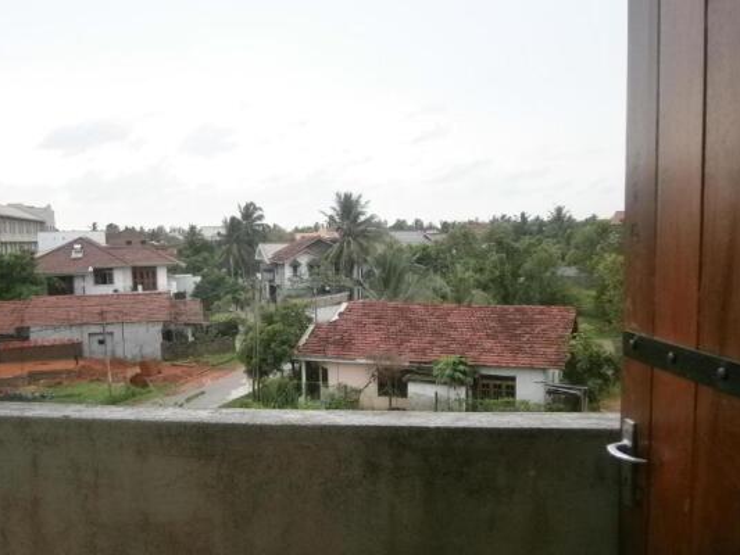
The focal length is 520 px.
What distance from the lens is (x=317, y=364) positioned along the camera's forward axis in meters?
7.57

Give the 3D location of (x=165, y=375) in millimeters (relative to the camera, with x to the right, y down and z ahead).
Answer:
(-5417, 2596, 13529)

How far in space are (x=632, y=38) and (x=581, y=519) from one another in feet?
3.54

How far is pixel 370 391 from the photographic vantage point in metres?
6.58

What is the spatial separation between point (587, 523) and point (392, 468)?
49 centimetres

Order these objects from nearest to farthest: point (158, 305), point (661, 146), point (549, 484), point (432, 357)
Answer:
point (661, 146) → point (549, 484) → point (432, 357) → point (158, 305)

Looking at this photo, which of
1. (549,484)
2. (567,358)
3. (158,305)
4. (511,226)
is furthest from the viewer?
(158,305)

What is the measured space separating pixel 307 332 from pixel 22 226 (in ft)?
87.0

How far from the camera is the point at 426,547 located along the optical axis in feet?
4.26

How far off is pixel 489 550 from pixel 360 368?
5.62 m

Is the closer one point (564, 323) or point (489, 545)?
point (489, 545)

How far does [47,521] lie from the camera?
53.1 inches

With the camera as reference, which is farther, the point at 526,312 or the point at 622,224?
the point at 526,312

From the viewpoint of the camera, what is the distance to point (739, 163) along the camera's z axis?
2.41 ft

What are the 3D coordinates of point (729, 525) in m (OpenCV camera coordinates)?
(0.50, 0.35, 0.76)

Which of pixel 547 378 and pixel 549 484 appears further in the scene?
pixel 547 378

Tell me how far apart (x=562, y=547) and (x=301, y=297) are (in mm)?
8656

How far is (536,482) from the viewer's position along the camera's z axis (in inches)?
50.7

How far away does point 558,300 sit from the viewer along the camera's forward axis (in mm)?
6024

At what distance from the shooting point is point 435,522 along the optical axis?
4.23 ft

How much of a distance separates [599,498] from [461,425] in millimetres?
368

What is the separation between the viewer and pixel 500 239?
25.0 ft

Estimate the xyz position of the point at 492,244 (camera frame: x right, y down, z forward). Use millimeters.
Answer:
(1794, -481, 7785)
